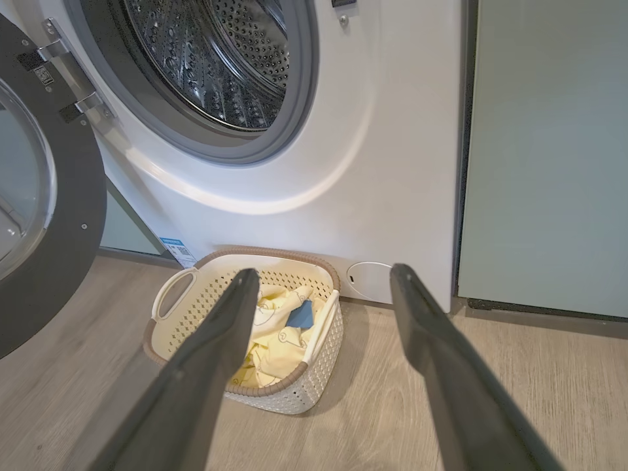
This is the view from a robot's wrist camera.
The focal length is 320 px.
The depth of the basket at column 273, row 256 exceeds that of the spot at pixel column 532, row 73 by 0.309 m.
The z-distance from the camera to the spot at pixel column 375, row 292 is 0.533 m.
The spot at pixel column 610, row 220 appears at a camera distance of 0.294 m.
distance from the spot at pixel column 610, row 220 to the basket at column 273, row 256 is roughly 0.441 m
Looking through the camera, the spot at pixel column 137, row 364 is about 0.649 m away.
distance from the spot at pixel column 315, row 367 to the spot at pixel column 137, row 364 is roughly 0.440 m
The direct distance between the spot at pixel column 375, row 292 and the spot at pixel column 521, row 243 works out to 0.240 m.
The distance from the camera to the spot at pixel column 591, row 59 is 0.214 m.
